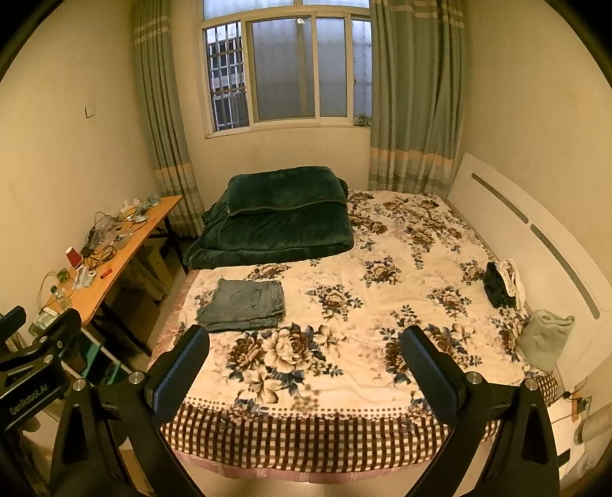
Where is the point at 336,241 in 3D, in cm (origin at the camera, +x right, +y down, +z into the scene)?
(17.0, -9.0, 124.4)

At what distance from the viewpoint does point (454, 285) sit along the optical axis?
1046 mm

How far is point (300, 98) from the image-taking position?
170.3 cm

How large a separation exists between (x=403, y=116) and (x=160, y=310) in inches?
98.58

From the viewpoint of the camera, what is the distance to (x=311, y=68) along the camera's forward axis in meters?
1.519

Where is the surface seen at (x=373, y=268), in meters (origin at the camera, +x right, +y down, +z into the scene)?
(0.354, 0.052, 1.167)

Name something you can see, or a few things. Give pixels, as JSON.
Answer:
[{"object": "white headboard", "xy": [536, 233]}]

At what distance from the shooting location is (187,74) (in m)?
1.412

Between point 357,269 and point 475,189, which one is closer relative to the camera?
point 357,269

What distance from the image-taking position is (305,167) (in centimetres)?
149.6

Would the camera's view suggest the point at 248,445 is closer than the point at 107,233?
Yes

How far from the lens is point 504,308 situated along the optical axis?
884 mm

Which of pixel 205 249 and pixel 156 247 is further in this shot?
pixel 156 247

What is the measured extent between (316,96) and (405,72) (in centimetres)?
78.8

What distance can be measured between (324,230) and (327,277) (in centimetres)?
27.1

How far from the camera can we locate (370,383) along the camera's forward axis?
2.340ft

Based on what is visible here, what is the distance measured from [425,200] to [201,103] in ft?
6.968

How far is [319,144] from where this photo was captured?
6.076ft
